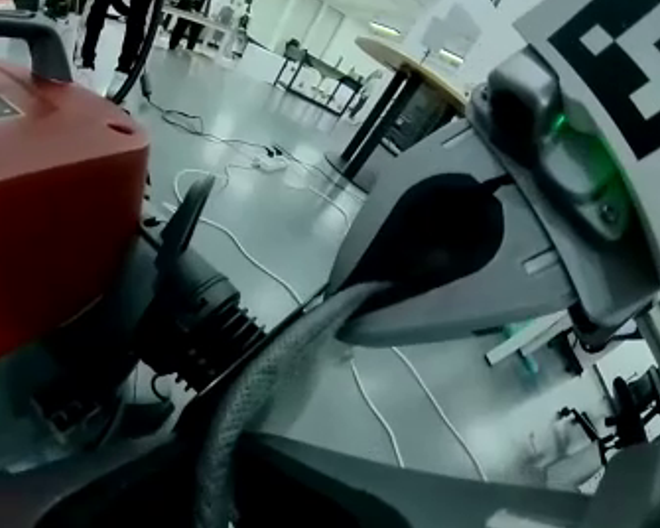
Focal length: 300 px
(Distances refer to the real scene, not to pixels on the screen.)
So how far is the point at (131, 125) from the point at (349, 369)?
76.6 centimeters
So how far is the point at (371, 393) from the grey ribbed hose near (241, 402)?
74.3 centimeters
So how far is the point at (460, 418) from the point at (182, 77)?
266.6 centimeters
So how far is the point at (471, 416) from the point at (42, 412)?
120.7 centimeters
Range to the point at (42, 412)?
8.2 centimeters
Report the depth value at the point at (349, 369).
78.1 centimeters
